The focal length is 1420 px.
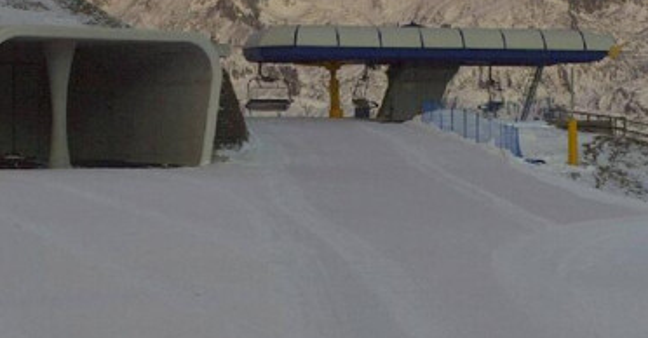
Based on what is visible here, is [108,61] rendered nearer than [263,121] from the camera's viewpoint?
Yes

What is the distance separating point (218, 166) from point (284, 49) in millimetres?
23853

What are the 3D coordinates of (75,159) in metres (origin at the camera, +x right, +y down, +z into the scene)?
(-7.95, -0.30, 46.77)

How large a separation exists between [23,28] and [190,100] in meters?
5.75

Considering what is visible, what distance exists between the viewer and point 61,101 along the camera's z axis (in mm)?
40254

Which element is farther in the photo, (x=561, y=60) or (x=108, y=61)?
(x=561, y=60)

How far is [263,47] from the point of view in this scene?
202 ft

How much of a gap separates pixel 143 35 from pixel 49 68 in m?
3.43

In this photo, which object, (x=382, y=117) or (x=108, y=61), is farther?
(x=382, y=117)

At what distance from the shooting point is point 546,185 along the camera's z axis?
34.9 m

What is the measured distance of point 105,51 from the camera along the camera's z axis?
4465 centimetres

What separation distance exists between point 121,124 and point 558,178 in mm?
14885

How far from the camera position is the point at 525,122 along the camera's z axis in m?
51.2

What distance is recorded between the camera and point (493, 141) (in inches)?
1795

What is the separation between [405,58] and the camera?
200 ft

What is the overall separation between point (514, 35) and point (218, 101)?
23872mm

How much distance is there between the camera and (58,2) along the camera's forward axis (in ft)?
192

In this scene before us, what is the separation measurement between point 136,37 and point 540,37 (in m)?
26.6

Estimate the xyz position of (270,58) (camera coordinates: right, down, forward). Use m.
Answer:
(-2.27, -4.78, 62.18)

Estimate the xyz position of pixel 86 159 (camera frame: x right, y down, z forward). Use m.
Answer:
(-7.58, -0.30, 46.49)

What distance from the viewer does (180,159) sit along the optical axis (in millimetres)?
41425
